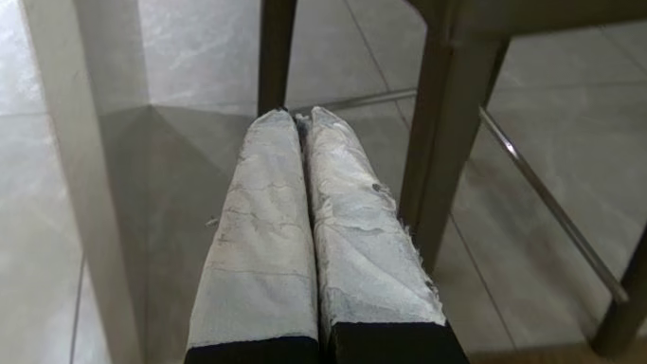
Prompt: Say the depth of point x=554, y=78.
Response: Roughly 1405 millimeters

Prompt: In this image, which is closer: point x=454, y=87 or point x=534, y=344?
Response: Point x=454, y=87

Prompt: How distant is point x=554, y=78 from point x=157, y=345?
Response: Roughly 1035 millimeters

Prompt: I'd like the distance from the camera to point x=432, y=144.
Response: Roughly 494 millimeters

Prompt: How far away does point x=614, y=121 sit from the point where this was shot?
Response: Roughly 1302 millimeters

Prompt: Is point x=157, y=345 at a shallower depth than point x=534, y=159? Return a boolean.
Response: True

